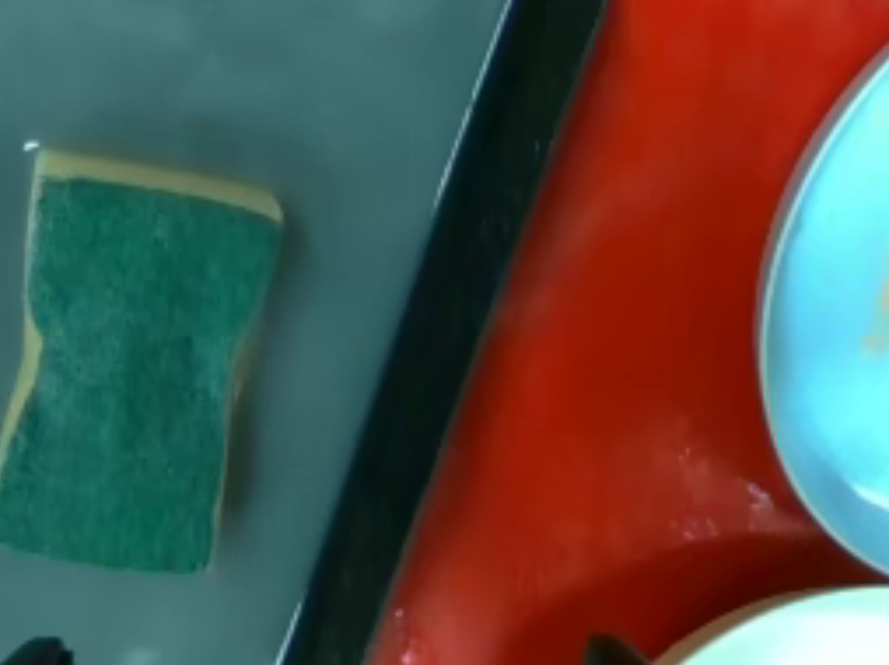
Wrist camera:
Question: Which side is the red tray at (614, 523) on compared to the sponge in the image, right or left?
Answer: right

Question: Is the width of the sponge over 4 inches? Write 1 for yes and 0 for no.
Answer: 0

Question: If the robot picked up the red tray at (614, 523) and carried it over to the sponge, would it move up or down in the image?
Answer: up

